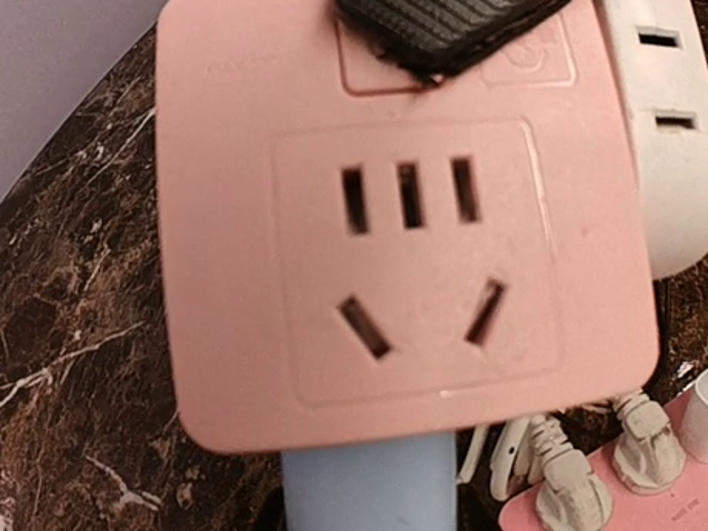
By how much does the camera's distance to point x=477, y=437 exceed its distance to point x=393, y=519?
The gap is 19.4 cm.
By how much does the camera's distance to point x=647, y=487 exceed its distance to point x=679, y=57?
The gap is 13.4 cm.
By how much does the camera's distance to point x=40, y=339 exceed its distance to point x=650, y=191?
The gap is 31.4 cm.
